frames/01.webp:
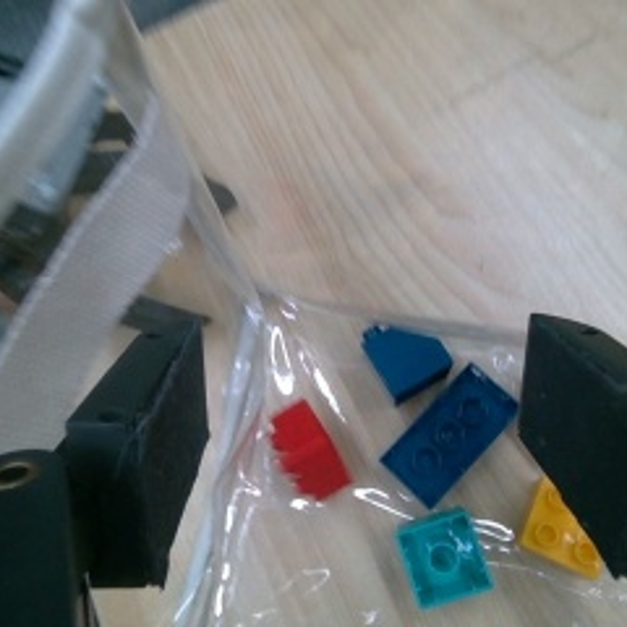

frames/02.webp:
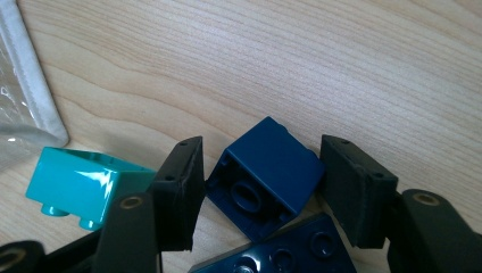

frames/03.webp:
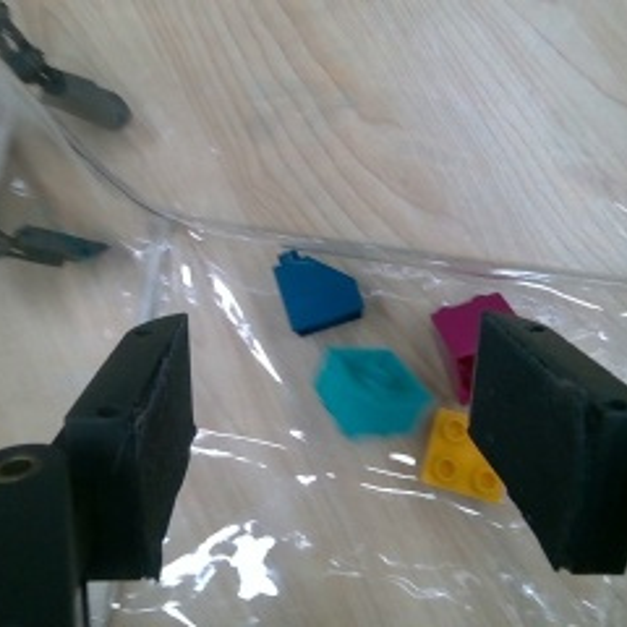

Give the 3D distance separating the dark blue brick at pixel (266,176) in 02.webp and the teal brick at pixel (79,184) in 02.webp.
2.5 inches
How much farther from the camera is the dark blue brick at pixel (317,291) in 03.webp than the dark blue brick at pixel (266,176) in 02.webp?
6.1 inches
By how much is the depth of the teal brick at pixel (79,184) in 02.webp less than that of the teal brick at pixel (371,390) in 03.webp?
6.1 inches
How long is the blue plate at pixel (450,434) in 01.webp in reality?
2.4 inches
